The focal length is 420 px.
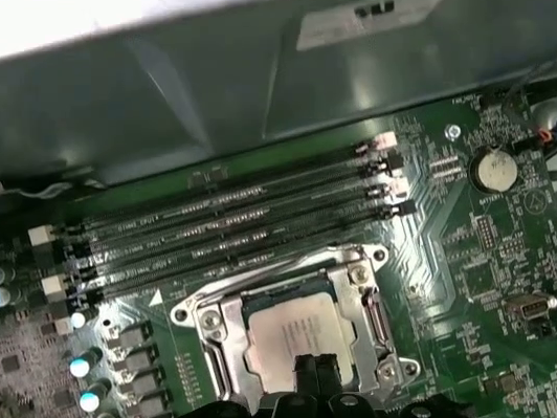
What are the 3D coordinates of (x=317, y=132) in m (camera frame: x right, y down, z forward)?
(0.018, -0.035, 0.192)

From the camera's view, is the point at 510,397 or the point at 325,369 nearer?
the point at 325,369

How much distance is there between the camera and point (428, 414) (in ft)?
0.33

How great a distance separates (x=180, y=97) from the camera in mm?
102

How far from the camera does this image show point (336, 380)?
0.421 feet

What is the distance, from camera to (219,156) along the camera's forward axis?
189 mm

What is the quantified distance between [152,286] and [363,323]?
9.7cm

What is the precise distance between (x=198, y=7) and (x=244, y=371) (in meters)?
0.17

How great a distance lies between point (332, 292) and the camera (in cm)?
18.7

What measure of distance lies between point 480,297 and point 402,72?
4.82 inches

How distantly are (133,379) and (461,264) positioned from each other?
159 mm

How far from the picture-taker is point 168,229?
187 millimetres

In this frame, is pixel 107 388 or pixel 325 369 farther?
pixel 107 388

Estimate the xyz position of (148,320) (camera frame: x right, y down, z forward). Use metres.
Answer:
(-0.058, 0.050, 0.187)

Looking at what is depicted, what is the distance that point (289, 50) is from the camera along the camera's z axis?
90 mm

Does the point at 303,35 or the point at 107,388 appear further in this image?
the point at 107,388

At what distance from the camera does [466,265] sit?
19.9cm

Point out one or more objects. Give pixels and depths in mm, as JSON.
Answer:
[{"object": "silver-grey square cpu", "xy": [293, 330], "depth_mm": 184}]
